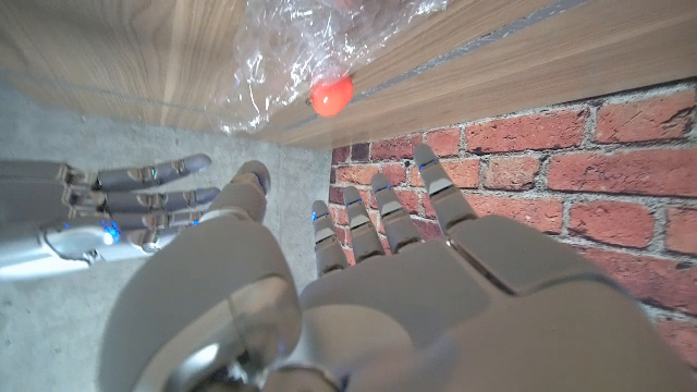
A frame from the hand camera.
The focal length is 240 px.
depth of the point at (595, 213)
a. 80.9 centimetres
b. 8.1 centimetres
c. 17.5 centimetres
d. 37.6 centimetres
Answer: d.
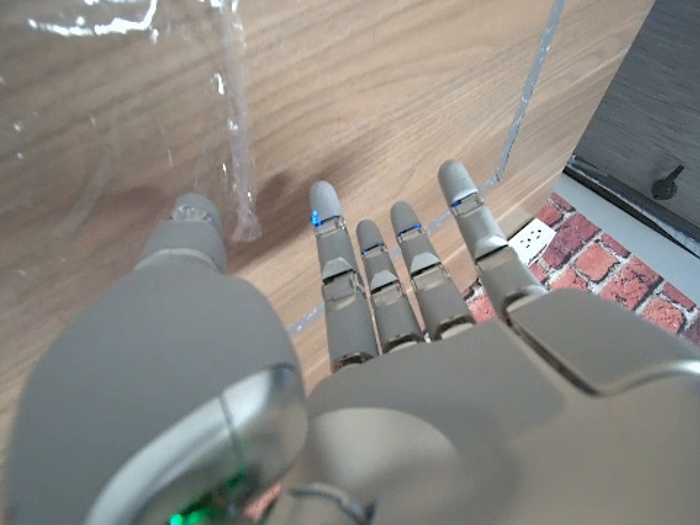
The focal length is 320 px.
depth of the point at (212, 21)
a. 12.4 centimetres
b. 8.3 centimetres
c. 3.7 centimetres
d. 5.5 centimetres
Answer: a.
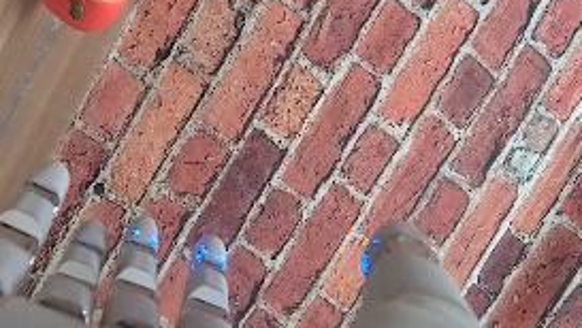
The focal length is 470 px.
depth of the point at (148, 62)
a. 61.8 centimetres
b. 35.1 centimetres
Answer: a.
